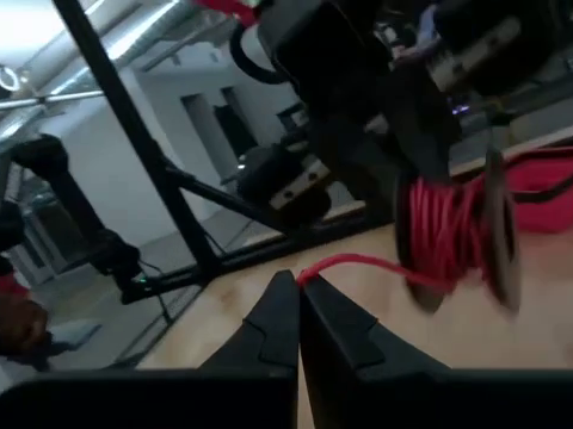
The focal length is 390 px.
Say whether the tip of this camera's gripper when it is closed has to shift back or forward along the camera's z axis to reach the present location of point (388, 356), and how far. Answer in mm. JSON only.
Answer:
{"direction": "back", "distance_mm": 50}

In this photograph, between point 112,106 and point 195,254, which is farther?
point 195,254

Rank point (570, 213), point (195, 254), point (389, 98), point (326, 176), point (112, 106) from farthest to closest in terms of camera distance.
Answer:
point (195, 254) > point (112, 106) > point (570, 213) > point (326, 176) > point (389, 98)

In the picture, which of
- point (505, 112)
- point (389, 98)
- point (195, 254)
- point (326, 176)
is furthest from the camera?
point (505, 112)

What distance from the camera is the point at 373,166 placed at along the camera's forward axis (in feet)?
0.708

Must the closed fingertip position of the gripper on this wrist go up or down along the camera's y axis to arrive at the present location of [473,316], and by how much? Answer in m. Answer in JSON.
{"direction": "down", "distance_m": 0.071}

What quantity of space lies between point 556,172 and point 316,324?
20.11 inches

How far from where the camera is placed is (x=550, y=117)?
2.818 meters

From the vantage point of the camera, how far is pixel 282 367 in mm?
55

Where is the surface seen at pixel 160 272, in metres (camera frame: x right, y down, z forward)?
(-0.303, 0.139, 0.913)

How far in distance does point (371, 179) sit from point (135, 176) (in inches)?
205.45

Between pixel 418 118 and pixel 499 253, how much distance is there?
0.089 metres

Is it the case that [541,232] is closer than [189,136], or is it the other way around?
[541,232]

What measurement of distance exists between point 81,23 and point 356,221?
1.953 feet

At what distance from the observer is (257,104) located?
5.569 m

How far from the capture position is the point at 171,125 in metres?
5.246

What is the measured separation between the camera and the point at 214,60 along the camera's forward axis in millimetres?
5509

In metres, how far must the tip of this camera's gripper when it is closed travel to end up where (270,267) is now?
0.596

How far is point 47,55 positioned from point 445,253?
5002 millimetres

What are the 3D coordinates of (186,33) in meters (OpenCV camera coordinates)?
(-1.304, -2.360, 4.983)

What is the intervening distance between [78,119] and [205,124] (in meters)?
1.680

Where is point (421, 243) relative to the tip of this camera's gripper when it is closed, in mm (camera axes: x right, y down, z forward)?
(46, -8, 38)

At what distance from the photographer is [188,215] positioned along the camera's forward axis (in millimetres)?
748

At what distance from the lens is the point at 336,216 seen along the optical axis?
748 mm

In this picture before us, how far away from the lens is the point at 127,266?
2.866ft

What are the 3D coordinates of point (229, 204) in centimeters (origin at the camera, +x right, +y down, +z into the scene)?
(-10.6, -1.9, 71.7)
